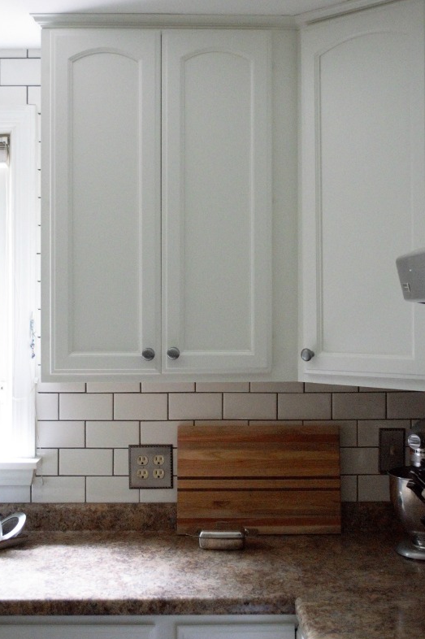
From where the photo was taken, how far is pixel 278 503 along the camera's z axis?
2235 millimetres

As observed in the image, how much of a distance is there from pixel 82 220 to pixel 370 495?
4.06ft

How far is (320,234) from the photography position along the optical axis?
6.27ft

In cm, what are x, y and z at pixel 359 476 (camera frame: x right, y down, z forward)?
(47, 50, 231)

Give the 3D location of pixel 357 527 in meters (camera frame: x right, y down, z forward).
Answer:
(0.45, 0.65, 2.30)

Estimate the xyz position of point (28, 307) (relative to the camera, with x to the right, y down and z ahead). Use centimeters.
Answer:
(-59, -4, 233)

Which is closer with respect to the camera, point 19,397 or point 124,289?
point 124,289

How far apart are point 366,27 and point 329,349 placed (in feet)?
2.72

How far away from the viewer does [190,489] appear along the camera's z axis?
7.34 feet

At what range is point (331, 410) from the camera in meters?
2.31

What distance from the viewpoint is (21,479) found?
7.51 ft

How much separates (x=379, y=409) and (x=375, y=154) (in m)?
0.86

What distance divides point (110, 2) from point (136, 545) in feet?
4.94

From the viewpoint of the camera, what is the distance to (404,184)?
179 centimetres

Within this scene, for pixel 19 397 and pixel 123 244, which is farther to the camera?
pixel 19 397

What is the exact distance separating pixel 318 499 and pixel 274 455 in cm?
19

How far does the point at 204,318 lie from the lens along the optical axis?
1.95 metres

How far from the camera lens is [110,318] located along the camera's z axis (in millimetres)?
1952

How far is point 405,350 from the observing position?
70.5 inches

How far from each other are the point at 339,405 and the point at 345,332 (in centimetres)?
50
